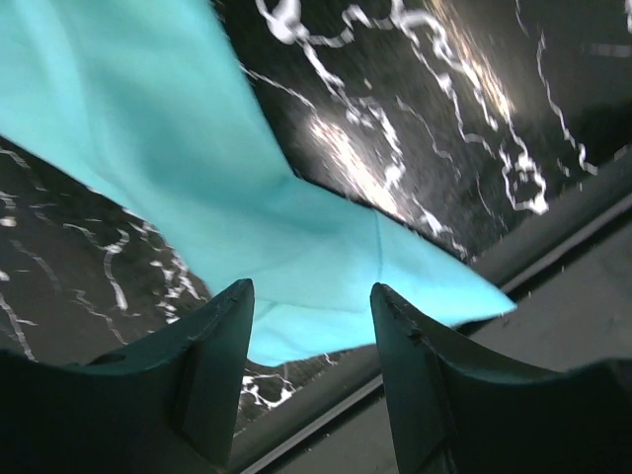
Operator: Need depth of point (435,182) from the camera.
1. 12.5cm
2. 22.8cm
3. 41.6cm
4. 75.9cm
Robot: 2. 22.8cm
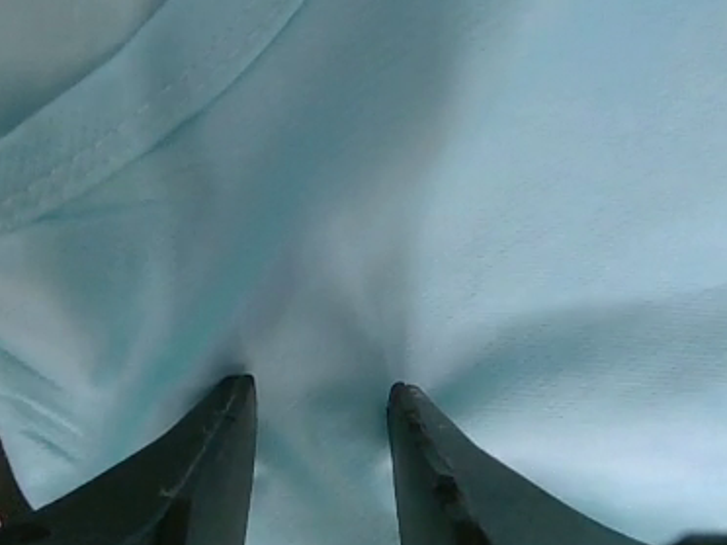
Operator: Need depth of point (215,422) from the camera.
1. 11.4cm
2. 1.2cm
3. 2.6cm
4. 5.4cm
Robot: 1. 11.4cm
